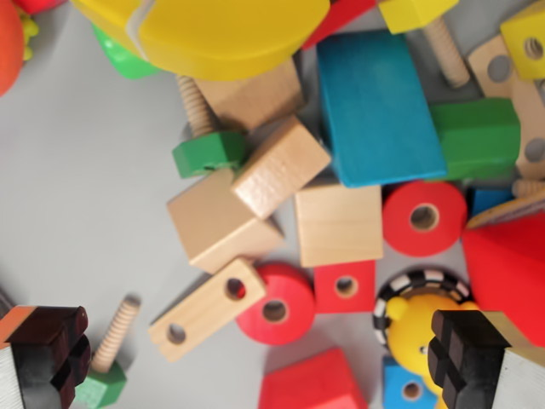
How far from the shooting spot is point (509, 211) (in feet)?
0.76

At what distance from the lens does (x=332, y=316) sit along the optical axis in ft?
0.88

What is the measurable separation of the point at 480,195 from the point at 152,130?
7.22 inches

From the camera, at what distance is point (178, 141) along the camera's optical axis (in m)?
0.23

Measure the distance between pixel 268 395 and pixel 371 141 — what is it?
0.16 m

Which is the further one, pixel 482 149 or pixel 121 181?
pixel 121 181

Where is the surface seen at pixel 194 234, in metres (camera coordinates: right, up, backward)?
(-0.044, -0.015, -0.229)

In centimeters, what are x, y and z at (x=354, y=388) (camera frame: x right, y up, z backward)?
(4.2, -10.1, -24.1)

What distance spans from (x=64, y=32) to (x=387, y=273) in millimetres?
218

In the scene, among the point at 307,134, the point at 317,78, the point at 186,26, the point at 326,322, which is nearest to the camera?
the point at 186,26

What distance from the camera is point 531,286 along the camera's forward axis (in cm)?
20.5

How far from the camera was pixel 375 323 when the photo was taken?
0.856ft

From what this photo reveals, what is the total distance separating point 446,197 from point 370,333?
0.325ft

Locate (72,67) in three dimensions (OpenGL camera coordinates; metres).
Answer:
(-0.105, 0.070, -0.222)

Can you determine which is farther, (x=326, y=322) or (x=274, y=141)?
(x=326, y=322)

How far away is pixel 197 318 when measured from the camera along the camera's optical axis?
0.820 feet

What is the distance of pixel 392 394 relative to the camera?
0.894ft

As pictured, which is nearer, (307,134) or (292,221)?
(307,134)

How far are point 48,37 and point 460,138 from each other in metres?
0.21

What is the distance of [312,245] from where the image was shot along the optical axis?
0.753 feet

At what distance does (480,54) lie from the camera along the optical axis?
22.0 cm

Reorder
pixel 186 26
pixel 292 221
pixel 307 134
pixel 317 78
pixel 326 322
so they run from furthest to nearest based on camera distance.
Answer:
1. pixel 326 322
2. pixel 292 221
3. pixel 317 78
4. pixel 307 134
5. pixel 186 26

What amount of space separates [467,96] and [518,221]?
2.75 inches
